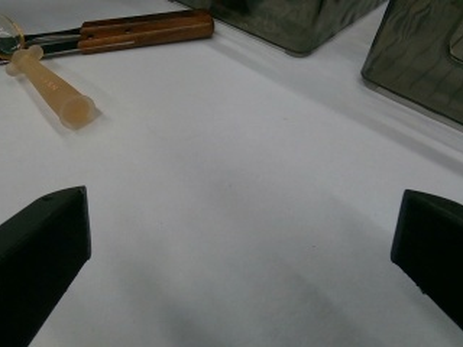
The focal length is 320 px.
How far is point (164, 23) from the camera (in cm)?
22.8
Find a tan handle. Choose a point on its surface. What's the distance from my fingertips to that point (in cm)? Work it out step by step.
Where the fingertips would meet: at (232, 192), depth ~ 11.2 cm
Tan handle: at (117, 33), depth ~ 22.5 cm
Ahead = object depth - fingertip depth = 22.5 - 11.2 = 11.3 cm
Right of the fingertips ~ -7.3 cm
Down from the fingertips ~ -10.7 cm
Distance = sqrt(ahead**2 + right**2 + down**2) = sqrt(11.3**2 + (-7.3)**2 + (-10.7)**2) = 17.2 cm
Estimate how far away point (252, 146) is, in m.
0.166
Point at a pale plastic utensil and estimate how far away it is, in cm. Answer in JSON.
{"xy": [0, 38], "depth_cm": 24.3}
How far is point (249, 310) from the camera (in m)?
0.116
